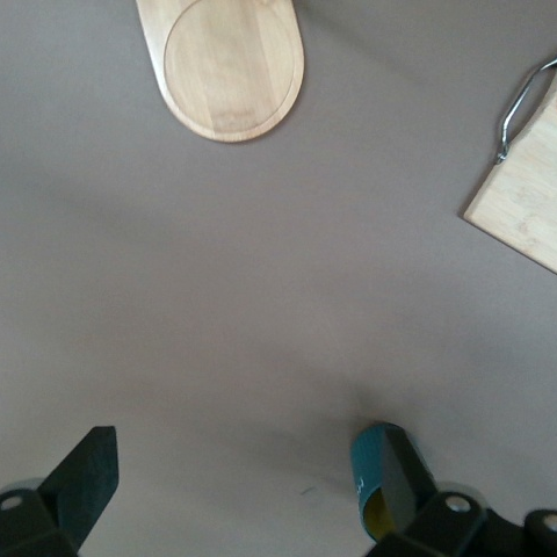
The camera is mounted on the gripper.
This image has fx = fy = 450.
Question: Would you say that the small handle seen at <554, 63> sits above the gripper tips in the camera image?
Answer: yes

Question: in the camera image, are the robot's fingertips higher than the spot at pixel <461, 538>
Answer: yes

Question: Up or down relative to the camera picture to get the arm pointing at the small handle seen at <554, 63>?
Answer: up

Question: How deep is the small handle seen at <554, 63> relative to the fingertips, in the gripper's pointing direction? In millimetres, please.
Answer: 261

